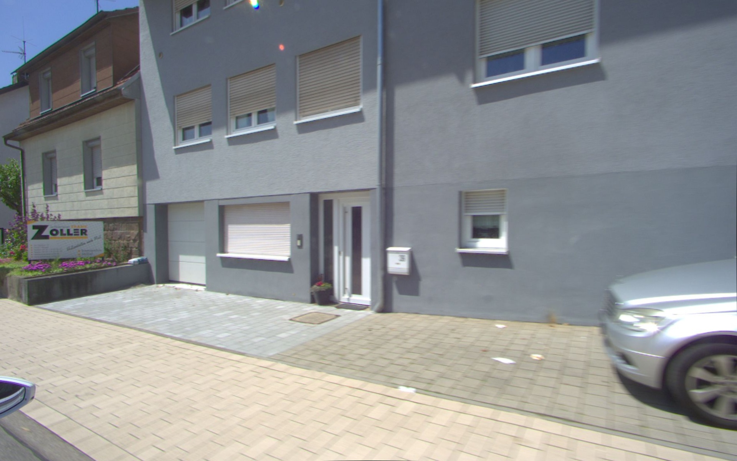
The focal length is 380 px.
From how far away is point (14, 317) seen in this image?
6790 mm

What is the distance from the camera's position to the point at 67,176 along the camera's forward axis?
12920 millimetres

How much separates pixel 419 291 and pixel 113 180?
10188 mm

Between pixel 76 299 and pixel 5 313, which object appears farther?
pixel 76 299

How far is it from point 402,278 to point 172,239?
739cm

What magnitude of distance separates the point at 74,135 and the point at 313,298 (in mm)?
10996

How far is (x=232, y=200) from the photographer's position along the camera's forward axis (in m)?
8.53

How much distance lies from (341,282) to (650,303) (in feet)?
17.0

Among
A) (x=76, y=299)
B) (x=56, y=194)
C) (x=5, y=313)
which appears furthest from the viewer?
(x=56, y=194)

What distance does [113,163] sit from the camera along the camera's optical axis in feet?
36.6

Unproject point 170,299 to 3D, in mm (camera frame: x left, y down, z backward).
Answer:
(4250, 1275, -8078)

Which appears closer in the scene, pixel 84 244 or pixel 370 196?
pixel 370 196

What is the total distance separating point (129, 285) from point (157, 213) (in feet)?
6.43

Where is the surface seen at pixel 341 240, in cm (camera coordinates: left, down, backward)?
(54, 5, -727)

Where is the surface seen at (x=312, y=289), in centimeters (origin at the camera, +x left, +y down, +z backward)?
(106, 94, -712)

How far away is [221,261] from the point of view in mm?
8779

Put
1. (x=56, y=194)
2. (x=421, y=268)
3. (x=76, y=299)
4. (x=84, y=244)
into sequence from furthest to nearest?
(x=56, y=194)
(x=84, y=244)
(x=76, y=299)
(x=421, y=268)

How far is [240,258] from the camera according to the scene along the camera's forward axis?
8.42m

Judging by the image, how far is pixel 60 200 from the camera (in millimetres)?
13266

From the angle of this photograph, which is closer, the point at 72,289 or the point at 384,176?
the point at 384,176

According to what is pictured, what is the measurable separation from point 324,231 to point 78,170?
10196mm

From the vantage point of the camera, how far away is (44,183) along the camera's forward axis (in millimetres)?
13953

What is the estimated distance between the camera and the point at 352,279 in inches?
282
